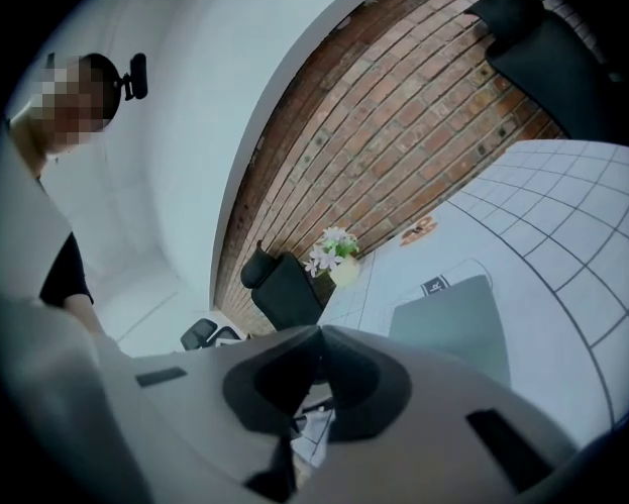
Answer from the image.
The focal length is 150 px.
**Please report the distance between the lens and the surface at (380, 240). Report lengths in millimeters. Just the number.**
594

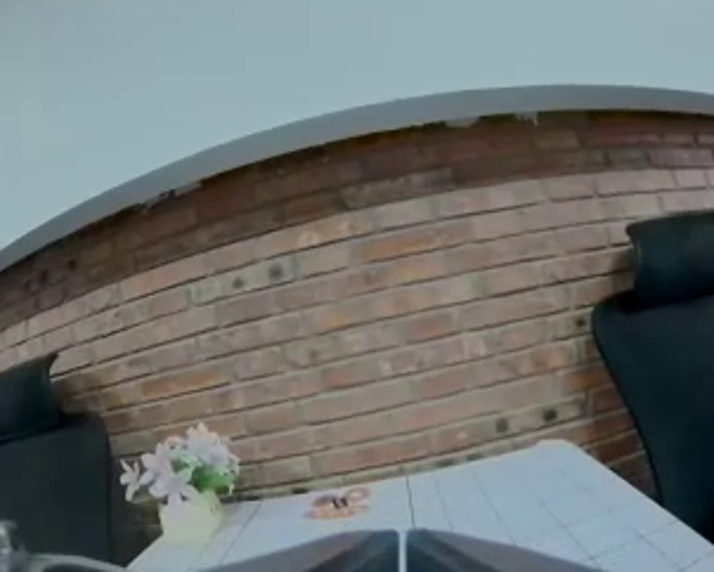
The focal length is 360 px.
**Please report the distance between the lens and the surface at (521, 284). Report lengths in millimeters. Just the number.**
694

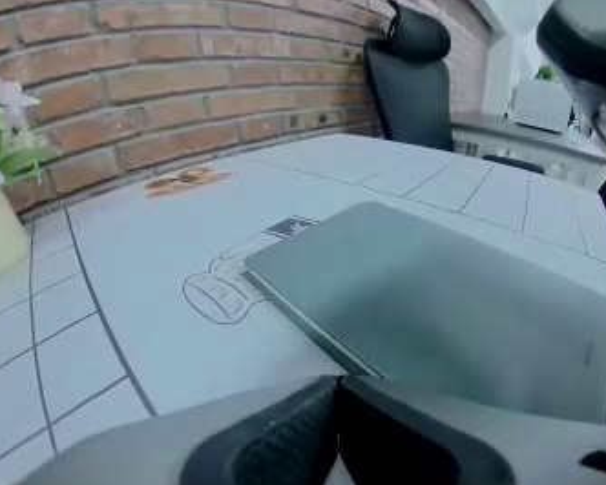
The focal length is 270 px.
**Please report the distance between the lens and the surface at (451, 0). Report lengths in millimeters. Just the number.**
1023

